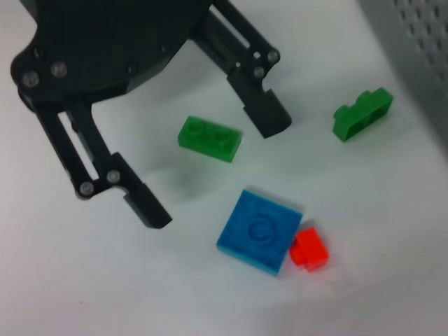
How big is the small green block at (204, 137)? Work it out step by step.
Actual span: about 3.2 cm
Endpoints: (181, 129), (237, 148)
Span in the image = sqrt((237 - 181)^2 + (148 - 129)^2) = 59 px
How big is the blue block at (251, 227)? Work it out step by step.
Actual span: about 3.1 cm
Endpoints: (229, 217), (290, 245)
Span in the image = sqrt((290 - 229)^2 + (245 - 217)^2) = 67 px
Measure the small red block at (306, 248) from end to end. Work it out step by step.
Actual span: about 1.8 cm
Endpoints: (299, 233), (316, 268)
Span in the image = sqrt((316 - 299)^2 + (268 - 233)^2) = 39 px
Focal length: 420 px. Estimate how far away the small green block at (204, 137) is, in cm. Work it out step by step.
Distance from the camera = focal length * actual span / span in the image = 420 * 3.2 / 59 = 22.8 cm
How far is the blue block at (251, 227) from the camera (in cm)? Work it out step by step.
Distance from the camera = focal length * actual span / span in the image = 420 * 3.1 / 67 = 19.4 cm
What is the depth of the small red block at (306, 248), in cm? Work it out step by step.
Distance from the camera = focal length * actual span / span in the image = 420 * 1.8 / 39 = 19.4 cm
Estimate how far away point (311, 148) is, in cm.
23.0
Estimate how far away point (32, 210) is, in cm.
22.3
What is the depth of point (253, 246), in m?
0.20
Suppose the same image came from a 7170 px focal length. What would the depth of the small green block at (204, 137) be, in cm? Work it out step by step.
Distance from the camera = focal length * actual span / span in the image = 7170 * 3.2 / 59 = 388.9 cm
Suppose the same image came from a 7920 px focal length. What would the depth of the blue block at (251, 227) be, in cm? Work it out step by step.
Distance from the camera = focal length * actual span / span in the image = 7920 * 3.1 / 67 = 366.4 cm
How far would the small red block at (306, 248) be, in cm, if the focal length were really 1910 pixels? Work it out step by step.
Distance from the camera = focal length * actual span / span in the image = 1910 * 1.8 / 39 = 88.2 cm
